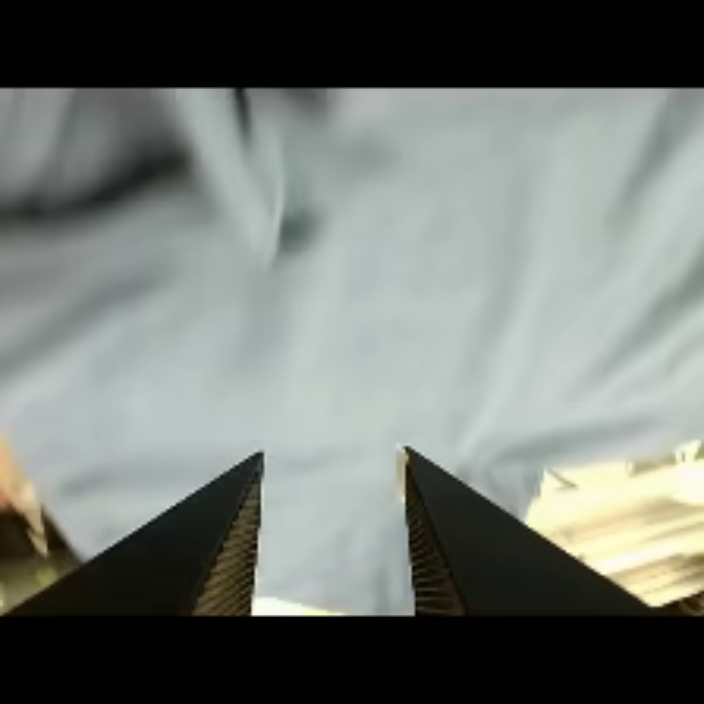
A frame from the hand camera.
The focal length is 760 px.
**Quick one: depth of point column 271, row 199? I need it in inches. Leave out the unit.**
9.8

**How far does point column 689, row 583 sit from point column 92, row 146? I need it in inches. Leave out the unit.**
26.2

**Looking from the camera, how much further away is point column 689, row 583 than point column 407, row 111? I need it in inches. Leave out the unit.**
17.4

**Tell me the distance between the camera and point column 664, row 432. I need it in inches. Leave out the unit.**
18.8

**Are the camera and point column 369, row 121 less than 4 in apart? Return a boolean.**
false

**Distance of point column 92, row 146 from the lens? I need it in inches. Leave out the unit.**
8.6

